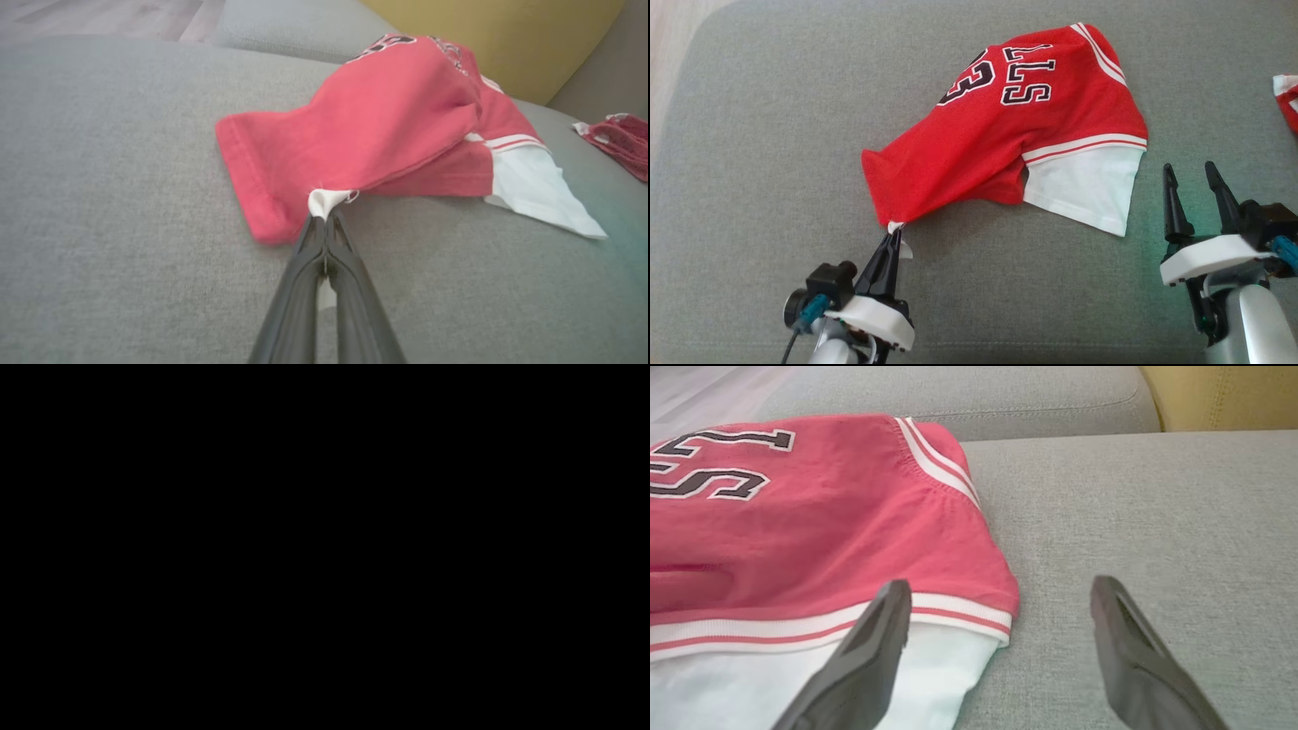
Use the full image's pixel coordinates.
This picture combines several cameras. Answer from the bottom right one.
> In the actual world, the garment @ column 729, row 556 is how far from the point at column 922, row 659 (cm)? No need to be exact. Answer in JSON.
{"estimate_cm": 10}
> At what distance from the camera does the garment @ column 729, row 556 appear (cm)? No need to be exact. Answer in JSON.
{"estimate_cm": 21}
> Is the camera more than 40 cm away from the point at column 922, row 659? Answer in JSON.
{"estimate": false}
> depth from camera for the point at column 1051, row 587
Report lengths in cm. No need to be exact. Answer in JSON.
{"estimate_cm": 22}
> Estimate how far from the lens the point at column 768, row 633 is. Report lengths in cm. No need to be exact. Answer in JSON.
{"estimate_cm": 21}
> If I'm looking through this camera, how far away is the point at column 986, row 373 (cm)? No need to be exact. Answer in JSON.
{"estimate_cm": 59}
